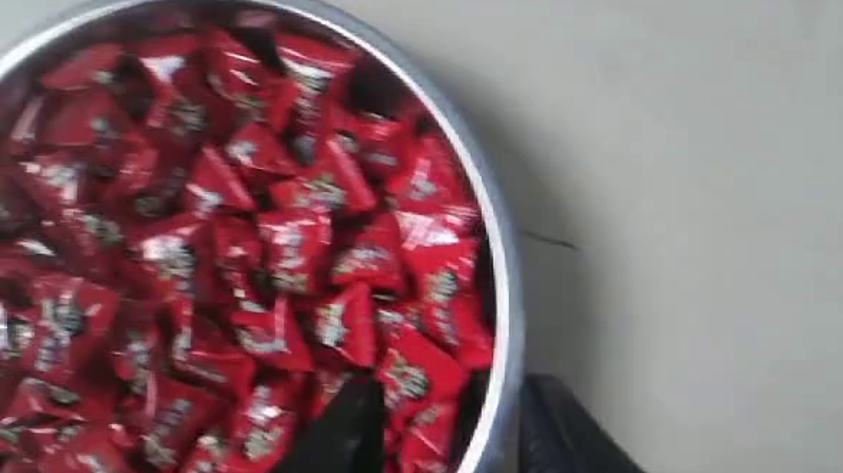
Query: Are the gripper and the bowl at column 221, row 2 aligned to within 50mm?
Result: no
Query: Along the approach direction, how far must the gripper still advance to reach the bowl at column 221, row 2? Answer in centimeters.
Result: Around 17.7cm to go.
